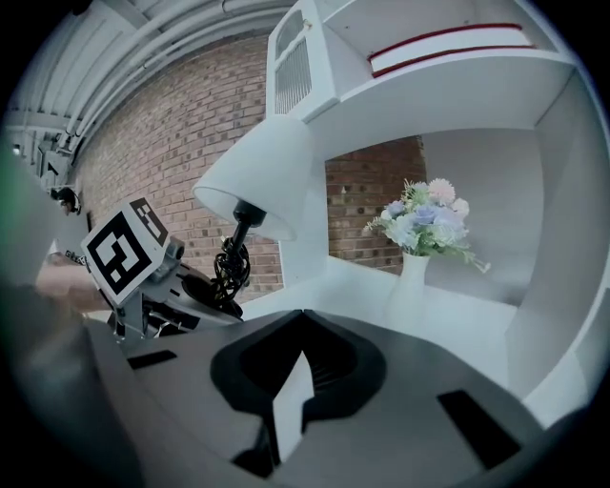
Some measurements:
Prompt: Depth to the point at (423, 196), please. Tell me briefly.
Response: That's 22.7 centimeters.

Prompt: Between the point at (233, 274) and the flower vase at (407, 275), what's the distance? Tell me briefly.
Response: I'd say 32.6 centimeters.

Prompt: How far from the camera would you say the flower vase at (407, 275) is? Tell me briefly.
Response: Estimated at 26.7 centimeters.

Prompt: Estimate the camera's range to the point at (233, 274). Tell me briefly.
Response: Estimated at 17.0 centimeters.

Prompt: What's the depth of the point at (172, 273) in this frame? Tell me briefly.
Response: It's 13.1 centimeters away.

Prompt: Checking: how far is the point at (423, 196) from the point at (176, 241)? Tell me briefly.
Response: Roughly 39.9 centimeters in a straight line.

